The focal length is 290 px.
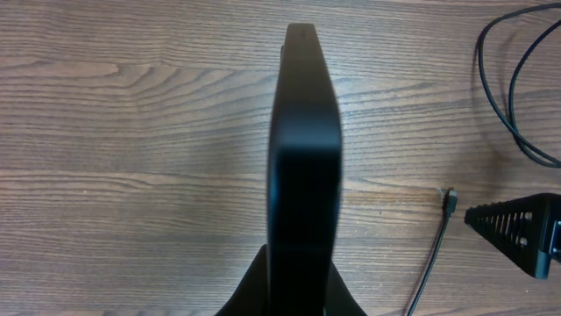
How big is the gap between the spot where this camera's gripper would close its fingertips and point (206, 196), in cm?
25.4

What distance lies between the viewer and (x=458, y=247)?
36.0 centimetres

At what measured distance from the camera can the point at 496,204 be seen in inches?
10.43

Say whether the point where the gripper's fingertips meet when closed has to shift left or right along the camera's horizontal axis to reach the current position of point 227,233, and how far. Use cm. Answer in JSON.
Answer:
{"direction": "left", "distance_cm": 6.3}

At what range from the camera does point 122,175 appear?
325 millimetres

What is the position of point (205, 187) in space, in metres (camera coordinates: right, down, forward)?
(-0.089, 0.034, 0.333)

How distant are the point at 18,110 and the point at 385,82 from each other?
422 millimetres

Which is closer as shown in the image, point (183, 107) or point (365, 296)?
point (183, 107)

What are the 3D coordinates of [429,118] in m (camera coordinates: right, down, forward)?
(0.184, -0.050, 0.350)

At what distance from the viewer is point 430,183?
354 millimetres

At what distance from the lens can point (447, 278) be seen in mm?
361

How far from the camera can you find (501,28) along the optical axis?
35.2 centimetres

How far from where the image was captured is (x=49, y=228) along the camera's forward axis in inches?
12.67

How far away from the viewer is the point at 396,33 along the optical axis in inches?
13.51

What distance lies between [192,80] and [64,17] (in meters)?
0.156

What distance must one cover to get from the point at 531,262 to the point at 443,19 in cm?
28.1

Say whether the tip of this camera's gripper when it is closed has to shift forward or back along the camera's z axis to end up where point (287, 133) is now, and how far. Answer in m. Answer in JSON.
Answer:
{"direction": "back", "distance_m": 0.047}

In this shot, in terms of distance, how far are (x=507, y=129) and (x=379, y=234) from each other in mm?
212

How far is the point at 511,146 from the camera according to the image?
1.179ft

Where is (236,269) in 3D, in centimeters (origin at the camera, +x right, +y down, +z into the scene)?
(-5.4, 13.3, 34.0)

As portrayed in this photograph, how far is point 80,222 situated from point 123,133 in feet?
0.372

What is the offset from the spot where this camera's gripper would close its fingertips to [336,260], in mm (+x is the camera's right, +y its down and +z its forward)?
(68, 91, 253)

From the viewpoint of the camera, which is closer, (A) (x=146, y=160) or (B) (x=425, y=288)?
(A) (x=146, y=160)

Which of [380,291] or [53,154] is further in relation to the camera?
[380,291]

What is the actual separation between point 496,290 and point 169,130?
0.459 meters
